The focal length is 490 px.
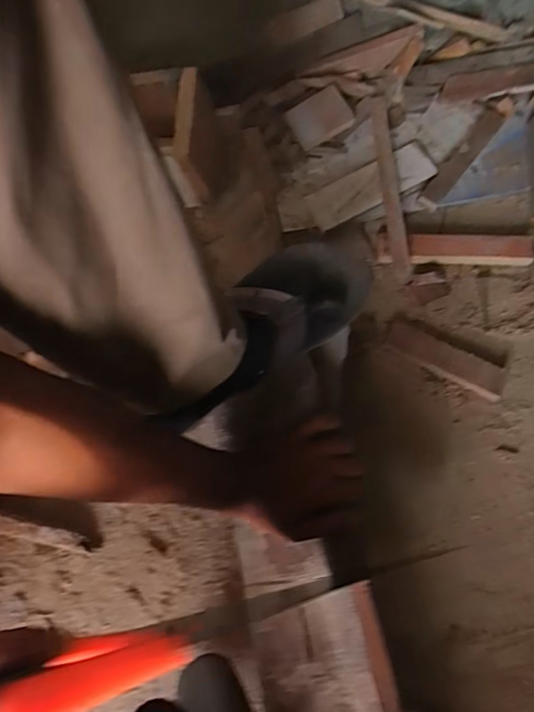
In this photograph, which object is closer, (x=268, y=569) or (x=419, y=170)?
(x=268, y=569)

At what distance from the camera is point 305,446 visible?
461mm

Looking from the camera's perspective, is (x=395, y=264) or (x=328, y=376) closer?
(x=328, y=376)

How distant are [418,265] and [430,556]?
35.3cm

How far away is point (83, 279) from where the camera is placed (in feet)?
0.836

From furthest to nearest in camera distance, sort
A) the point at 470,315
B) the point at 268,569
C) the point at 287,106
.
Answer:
1. the point at 287,106
2. the point at 470,315
3. the point at 268,569

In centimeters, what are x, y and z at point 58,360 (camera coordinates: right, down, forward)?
(-14.1, 0.3, 32.9)

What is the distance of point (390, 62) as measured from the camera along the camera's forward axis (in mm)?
699

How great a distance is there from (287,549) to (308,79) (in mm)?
628

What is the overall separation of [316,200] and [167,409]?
0.396 metres

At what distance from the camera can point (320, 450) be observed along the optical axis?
0.460 metres

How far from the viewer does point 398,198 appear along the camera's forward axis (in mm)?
660

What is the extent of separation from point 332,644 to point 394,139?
62.5cm

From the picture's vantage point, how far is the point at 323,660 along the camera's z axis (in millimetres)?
428

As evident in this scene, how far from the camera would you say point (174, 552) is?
552 millimetres

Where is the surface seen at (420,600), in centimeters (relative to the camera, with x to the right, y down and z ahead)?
(16.7, 26.5, 52.8)

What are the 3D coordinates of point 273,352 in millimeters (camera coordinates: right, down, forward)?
(7, -3, 462)

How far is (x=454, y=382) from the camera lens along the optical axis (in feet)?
1.950

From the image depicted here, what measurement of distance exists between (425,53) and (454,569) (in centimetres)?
69.4

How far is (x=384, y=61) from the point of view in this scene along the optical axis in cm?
70.1

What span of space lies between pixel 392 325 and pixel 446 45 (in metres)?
0.436

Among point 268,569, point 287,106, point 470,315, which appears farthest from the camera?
point 287,106

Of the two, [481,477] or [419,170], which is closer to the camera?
[481,477]
